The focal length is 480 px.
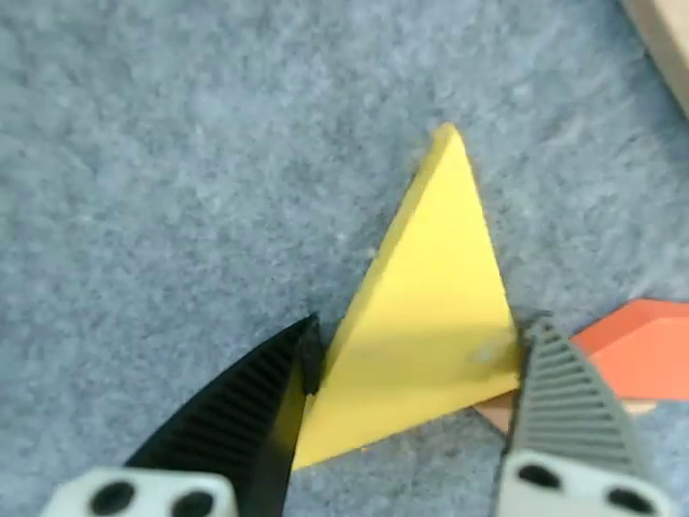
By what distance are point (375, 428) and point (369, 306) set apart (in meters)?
0.038

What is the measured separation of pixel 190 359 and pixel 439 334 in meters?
0.059

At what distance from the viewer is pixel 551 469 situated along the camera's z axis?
0.246 feet

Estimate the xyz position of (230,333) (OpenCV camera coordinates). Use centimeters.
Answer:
(-2.6, 1.7, 11.3)

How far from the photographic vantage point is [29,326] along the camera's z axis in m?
0.107

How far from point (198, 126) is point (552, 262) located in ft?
0.272

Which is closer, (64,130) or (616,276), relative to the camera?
(64,130)

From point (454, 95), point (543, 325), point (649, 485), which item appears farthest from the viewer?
point (543, 325)

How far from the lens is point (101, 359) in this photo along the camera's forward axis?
11.3 cm

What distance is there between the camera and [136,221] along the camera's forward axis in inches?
3.85

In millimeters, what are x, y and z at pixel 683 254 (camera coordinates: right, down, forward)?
(81, -1, 116)

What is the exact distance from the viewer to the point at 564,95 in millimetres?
95

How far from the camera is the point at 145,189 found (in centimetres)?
9.5

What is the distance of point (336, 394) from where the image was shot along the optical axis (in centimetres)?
12.0

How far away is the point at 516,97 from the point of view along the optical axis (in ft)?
0.309

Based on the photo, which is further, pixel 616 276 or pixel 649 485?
pixel 616 276

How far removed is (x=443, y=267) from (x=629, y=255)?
4.7cm
